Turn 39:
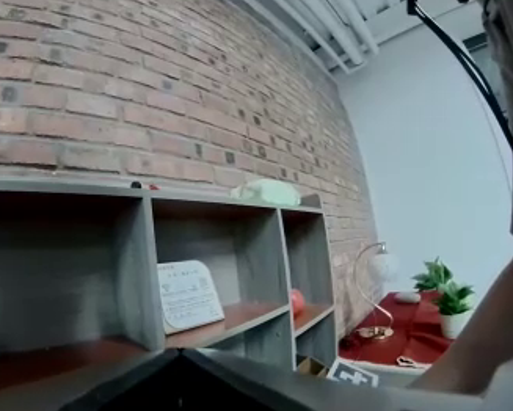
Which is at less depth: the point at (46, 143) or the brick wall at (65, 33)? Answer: The point at (46, 143).
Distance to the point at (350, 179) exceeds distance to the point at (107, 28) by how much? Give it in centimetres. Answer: Around 117.7 cm.
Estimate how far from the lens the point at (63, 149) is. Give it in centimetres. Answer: Around 32.0 cm.
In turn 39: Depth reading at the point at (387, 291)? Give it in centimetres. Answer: Around 186.7 cm.
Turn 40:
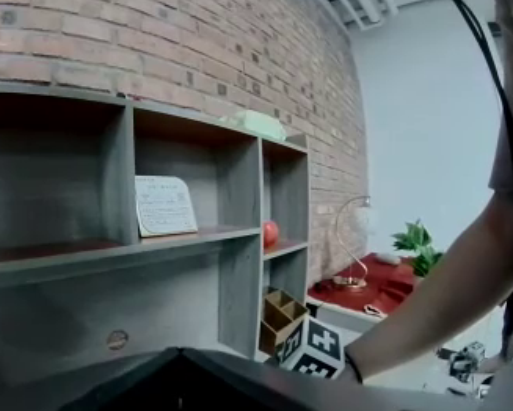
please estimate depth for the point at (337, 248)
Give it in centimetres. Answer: Around 143.1 cm.
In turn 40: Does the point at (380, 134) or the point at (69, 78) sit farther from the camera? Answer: The point at (380, 134).
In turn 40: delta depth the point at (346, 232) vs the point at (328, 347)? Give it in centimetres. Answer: Around 124.0 cm.
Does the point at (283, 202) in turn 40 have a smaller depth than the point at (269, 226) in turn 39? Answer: No.
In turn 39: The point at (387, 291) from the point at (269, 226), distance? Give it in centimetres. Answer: Around 180.1 cm.
